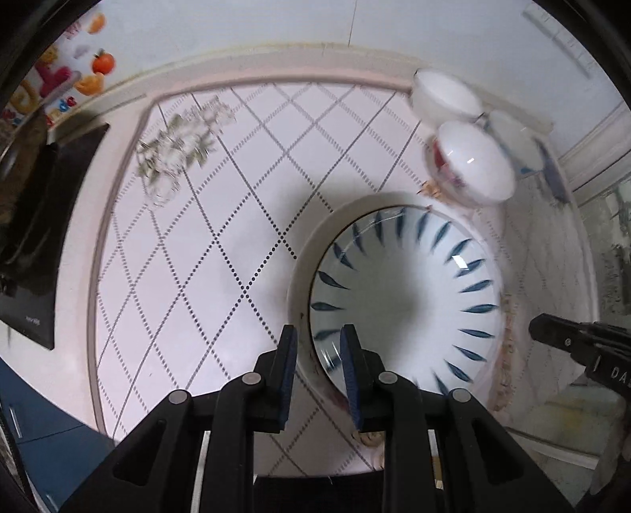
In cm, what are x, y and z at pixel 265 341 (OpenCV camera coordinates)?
(-4.5, 7.5, 20.5)

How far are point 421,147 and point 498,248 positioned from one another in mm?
166

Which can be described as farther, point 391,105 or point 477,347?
point 391,105

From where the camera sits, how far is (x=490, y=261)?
190mm

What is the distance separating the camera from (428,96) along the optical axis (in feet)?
0.826

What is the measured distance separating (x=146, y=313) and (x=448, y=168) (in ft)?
1.155

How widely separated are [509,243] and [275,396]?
0.334m

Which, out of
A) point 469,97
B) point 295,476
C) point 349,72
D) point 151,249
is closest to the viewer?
point 295,476

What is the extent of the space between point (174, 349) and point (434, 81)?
473 millimetres

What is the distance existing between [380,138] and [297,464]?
15.09 inches

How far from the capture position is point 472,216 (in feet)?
0.844

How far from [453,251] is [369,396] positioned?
0.181 meters

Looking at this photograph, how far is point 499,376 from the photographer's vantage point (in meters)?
0.200

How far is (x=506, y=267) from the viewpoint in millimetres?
240

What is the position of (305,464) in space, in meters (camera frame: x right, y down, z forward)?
(-0.010, 0.197, 0.169)

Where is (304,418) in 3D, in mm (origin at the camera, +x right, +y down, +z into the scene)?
(-10, 146, 185)

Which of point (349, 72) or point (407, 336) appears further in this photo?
point (349, 72)

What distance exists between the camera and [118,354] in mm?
187

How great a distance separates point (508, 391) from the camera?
0.193 meters

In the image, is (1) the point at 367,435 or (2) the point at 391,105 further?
(2) the point at 391,105

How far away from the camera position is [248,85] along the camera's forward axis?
0.311 m

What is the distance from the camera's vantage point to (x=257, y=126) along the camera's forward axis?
0.280 metres

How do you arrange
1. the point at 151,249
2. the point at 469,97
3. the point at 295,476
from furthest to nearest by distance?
the point at 469,97, the point at 151,249, the point at 295,476
